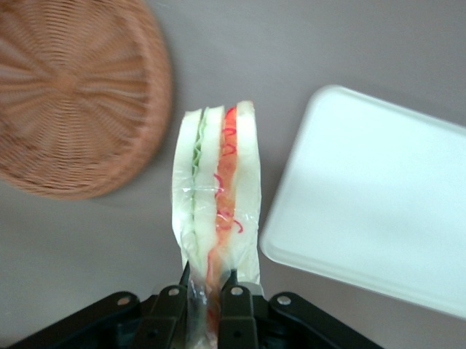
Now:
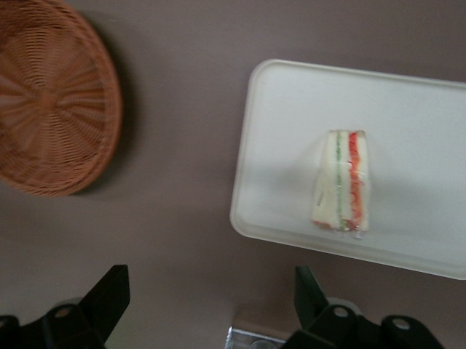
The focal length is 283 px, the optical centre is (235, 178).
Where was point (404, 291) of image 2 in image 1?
[412, 323]
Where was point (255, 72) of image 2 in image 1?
[317, 95]
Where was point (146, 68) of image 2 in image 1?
[195, 68]
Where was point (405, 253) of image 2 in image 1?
[421, 289]
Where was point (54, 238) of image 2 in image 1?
[42, 242]
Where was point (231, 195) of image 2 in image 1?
[263, 216]
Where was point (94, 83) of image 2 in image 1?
[130, 73]
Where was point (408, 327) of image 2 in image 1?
on the gripper
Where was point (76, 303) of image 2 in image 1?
on the gripper
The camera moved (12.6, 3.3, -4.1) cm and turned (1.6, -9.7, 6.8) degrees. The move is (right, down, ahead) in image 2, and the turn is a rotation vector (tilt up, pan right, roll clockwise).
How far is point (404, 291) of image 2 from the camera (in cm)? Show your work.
Match in image 1: (412, 323)
Lens distortion: small
Without the rotation = (412, 323) rotated by (-1.6, 9.7, -6.8) degrees = (511, 326)
Parallax in x = 511 − 404 = 107 px
Pixels from centre = 511 − 235 = 276 px
Depth = (focal length × move right − pixels from centre × move ahead) / parallax = (283 × 12.6 − 276 × (-4.1)) / 107 = (3565.8 − (-1131.6)) / 107 = 4697.4 / 107 = 43.9 cm
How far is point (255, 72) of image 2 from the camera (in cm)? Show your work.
Match in image 1: (317, 95)
Lens distortion: small
Without the rotation = (317, 95) rotated by (-1.6, 9.7, -6.8) degrees = (360, 86)
Parallax in x = 360 − 255 = 105 px
Pixels from centre = 360 − 235 = 125 px
Depth = (focal length × move right − pixels from centre × move ahead) / parallax = (283 × 12.6 − 125 × (-4.1)) / 105 = (3565.8 − (-512.5)) / 105 = 4078.3 / 105 = 38.8 cm
